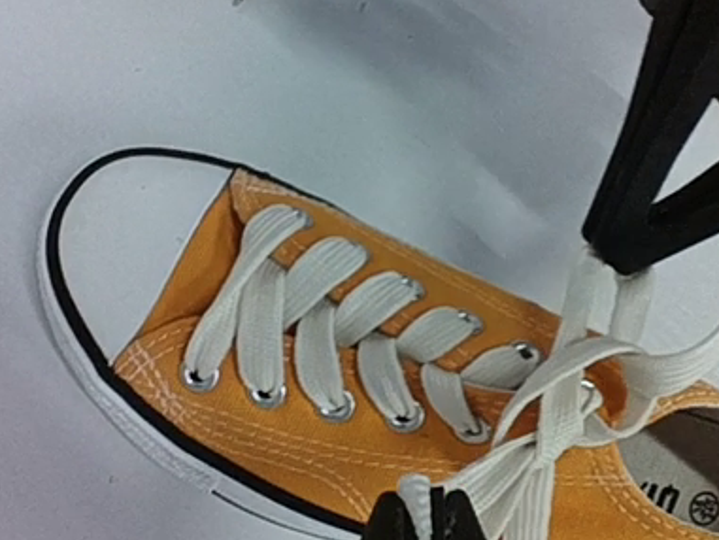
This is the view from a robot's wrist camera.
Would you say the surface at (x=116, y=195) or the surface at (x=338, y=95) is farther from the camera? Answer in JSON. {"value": "surface at (x=338, y=95)"}
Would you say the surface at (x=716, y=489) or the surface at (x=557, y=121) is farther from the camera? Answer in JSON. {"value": "surface at (x=557, y=121)"}
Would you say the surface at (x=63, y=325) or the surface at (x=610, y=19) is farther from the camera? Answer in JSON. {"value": "surface at (x=610, y=19)"}
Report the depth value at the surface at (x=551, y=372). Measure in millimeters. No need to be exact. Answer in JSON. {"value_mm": 136}
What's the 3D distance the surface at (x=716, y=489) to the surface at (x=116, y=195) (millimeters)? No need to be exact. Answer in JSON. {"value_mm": 201}
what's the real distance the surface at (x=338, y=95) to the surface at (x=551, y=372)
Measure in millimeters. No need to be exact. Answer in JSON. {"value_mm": 143}
